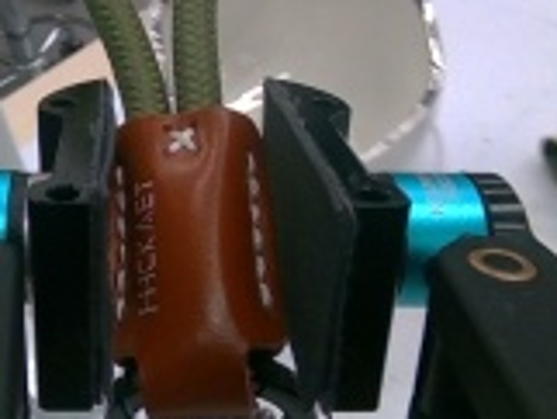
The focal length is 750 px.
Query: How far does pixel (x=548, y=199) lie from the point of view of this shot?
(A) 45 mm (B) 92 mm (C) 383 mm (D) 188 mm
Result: C
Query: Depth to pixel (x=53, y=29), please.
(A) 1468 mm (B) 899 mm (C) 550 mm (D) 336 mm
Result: A
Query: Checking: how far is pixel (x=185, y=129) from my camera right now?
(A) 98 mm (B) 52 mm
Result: A
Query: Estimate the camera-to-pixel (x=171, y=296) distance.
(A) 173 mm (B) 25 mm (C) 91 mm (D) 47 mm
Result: C
